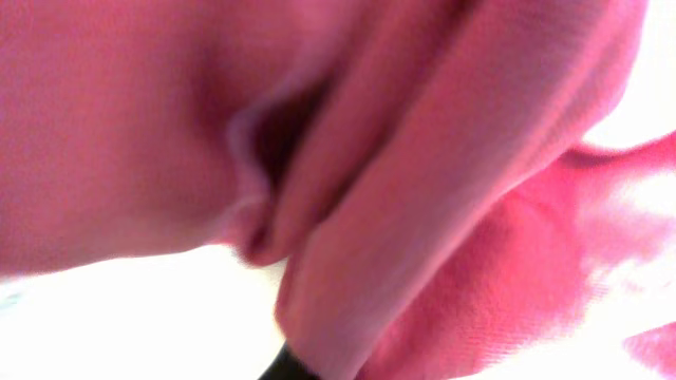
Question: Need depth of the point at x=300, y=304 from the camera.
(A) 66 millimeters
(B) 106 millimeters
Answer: (A) 66 millimeters

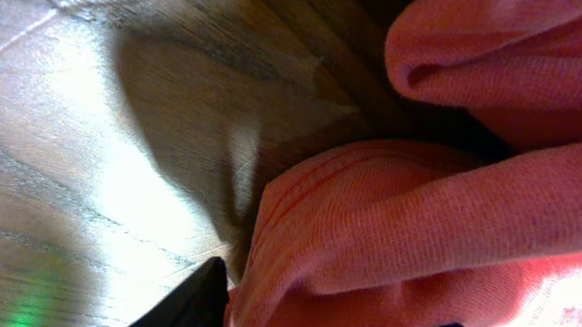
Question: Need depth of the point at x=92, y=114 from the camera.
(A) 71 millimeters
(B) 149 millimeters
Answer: (A) 71 millimeters

